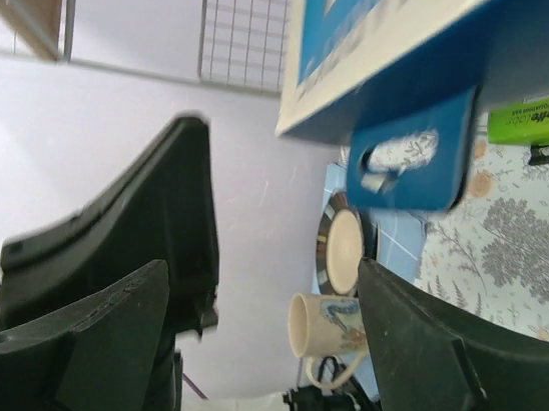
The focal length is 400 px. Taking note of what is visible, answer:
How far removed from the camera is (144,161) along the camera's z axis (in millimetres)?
184

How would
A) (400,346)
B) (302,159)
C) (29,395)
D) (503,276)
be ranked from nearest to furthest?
(29,395), (400,346), (503,276), (302,159)

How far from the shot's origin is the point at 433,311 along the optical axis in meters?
0.09

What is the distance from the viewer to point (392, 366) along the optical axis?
109mm

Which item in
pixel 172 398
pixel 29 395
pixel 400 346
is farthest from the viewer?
pixel 172 398

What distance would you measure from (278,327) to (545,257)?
0.67 metres

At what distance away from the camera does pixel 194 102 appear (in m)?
0.78

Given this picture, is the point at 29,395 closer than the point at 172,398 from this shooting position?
Yes

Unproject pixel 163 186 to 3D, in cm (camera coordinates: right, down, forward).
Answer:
(-5.2, -0.9, 18.3)

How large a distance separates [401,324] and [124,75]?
2.527 feet

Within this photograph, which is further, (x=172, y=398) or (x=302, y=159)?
(x=302, y=159)

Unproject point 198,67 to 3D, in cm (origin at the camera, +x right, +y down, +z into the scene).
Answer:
(-14.8, -26.9, 77.1)

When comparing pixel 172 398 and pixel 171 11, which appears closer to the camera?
pixel 172 398

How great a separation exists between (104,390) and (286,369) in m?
0.95

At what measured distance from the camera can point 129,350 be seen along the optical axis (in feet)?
0.34

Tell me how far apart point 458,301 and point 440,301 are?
1.318ft

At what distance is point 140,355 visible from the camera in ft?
0.37

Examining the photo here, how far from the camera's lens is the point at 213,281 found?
0.21 meters

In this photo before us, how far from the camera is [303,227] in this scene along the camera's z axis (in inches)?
34.89

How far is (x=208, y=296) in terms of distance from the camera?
0.21m

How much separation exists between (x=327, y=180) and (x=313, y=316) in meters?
0.38

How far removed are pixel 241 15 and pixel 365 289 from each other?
75.0cm

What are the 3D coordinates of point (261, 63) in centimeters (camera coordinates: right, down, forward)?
(-2.5, -28.4, 79.4)
